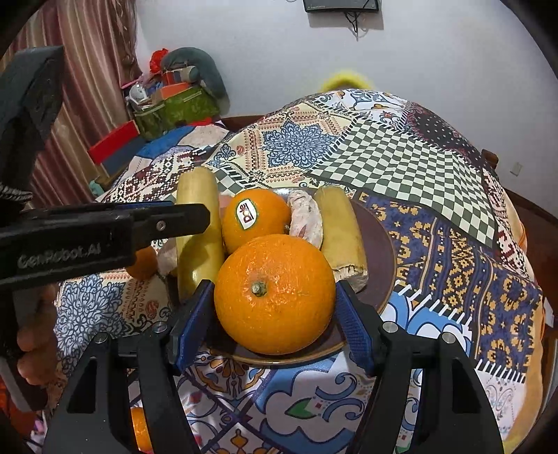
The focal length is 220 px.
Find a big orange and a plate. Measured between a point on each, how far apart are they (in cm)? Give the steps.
Big orange: pixel (275, 294), depth ≈ 9.2 cm
Plate: pixel (380, 251), depth ≈ 15.7 cm
Gap in the image plane ≈ 8.6 cm
Depth gap = 15.7 − 9.2 = 6.5 cm
Straight-line distance = √(gap in the image plane² + depth gap²) = √(8.6² + 6.5²) = 10.8 cm
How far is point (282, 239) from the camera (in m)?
0.11
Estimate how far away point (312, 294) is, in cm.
9.2
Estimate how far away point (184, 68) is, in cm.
112.2
